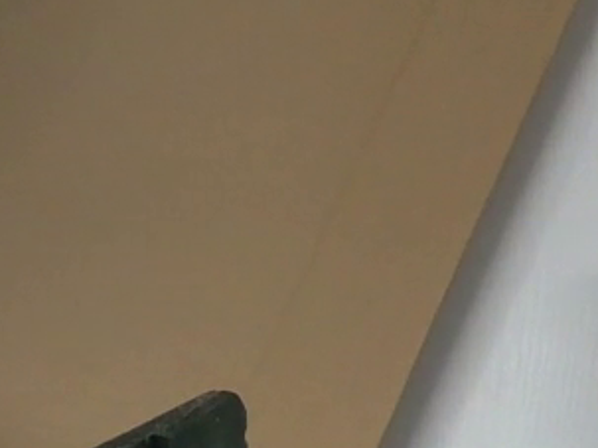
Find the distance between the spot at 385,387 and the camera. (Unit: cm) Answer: 29.6 centimetres
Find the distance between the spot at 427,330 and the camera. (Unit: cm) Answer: 29.7 centimetres
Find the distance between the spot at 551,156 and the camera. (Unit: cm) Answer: 30.3 centimetres
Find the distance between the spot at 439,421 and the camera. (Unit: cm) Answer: 28.6 centimetres
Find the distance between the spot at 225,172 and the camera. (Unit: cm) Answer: 36.0 centimetres
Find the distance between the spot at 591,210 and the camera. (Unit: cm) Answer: 29.0 centimetres
